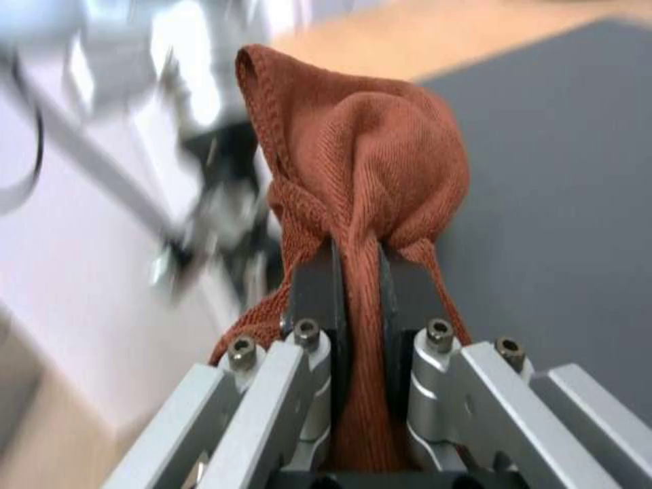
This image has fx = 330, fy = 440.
- What's the z-distance of point (406, 194) from the camera?
(1) 2 cm (2) 4 cm (3) 7 cm (4) 13 cm
- (4) 13 cm
- Q: distance between the towel near (360, 170) and point (406, 194)?
(1) 2 cm (2) 1 cm
- (1) 2 cm
- Ranking the towel near (360, 170) and point (506, 147) by distance from the camera, which comes out farther?
(1) the towel near (360, 170) (2) point (506, 147)
- (2) point (506, 147)
- Give me the depth of point (587, 338).
(1) 8 cm (2) 12 cm (3) 25 cm (4) 17 cm
- (4) 17 cm
- what depth is point (391, 279) at
(1) 10 cm (2) 5 cm
- (1) 10 cm
